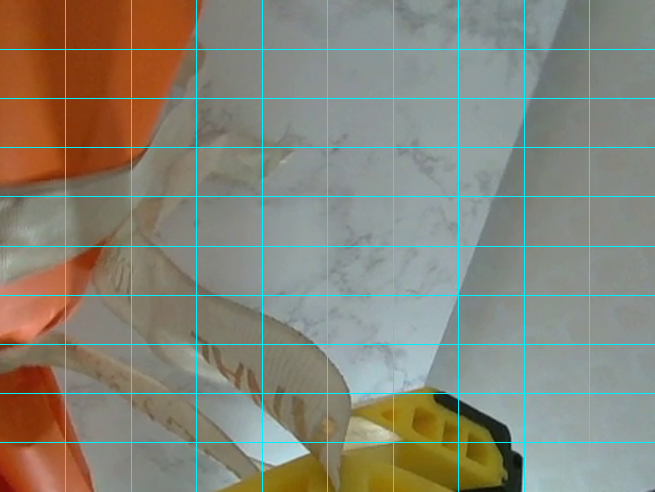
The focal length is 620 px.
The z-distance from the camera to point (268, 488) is 7.7 centimeters.
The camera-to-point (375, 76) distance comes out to 40.8 centimeters.
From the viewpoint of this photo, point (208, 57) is 30.4 centimeters away.
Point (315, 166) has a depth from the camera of 39.3 centimeters.
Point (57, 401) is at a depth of 24.2 centimeters.
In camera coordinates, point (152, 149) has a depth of 20.1 centimeters.
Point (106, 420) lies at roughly 33.2 centimeters from the camera.
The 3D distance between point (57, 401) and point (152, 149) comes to 11.3 centimeters.
